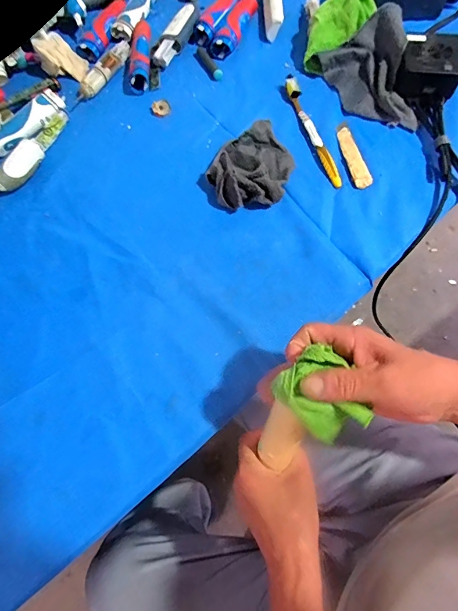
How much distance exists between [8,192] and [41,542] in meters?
0.411

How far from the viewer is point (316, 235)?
410 millimetres

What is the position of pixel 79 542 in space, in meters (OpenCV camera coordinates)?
(-0.140, 0.221, 0.320)

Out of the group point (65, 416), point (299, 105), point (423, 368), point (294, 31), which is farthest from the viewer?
point (294, 31)

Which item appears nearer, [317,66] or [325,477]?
[325,477]

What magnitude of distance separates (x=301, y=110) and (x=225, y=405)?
40.4cm

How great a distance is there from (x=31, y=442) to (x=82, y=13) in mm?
630

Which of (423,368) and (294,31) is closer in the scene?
(423,368)

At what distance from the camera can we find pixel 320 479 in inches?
16.19

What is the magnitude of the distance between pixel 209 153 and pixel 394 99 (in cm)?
25.6

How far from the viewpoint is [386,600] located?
0.304 metres

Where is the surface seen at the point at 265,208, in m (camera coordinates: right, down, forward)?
(0.045, -0.119, 0.422)

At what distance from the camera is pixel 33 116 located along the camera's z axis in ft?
1.567

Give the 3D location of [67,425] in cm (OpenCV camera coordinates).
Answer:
(-16.7, 12.4, 35.5)

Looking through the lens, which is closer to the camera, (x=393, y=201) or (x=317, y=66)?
(x=393, y=201)

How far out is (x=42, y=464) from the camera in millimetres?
343

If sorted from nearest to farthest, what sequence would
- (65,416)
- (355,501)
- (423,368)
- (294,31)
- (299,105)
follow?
(423,368) → (65,416) → (355,501) → (299,105) → (294,31)

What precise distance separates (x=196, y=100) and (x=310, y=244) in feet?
0.915

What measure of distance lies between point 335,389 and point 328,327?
0.052 metres

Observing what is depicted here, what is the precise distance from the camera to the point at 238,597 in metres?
0.399

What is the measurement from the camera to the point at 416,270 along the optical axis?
1066mm

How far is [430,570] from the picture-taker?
0.292 meters

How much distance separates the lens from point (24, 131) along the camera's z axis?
47.5cm
